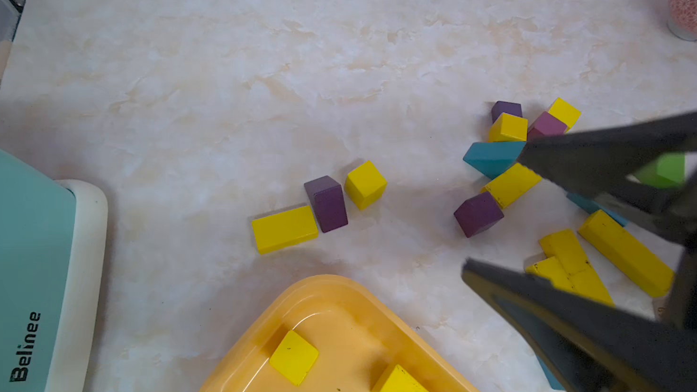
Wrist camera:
If the robot must leave behind whichever item appears nearer the top of the photo, which of the yellow building block near (x=366, y=184) or the yellow cube near (x=294, y=358) does it take?
The yellow cube.
If you crop this photo a little at a time from the bottom edge, which of the purple block near (x=326, y=192) or the yellow cube near (x=294, y=358) gets cut off first?
The yellow cube.
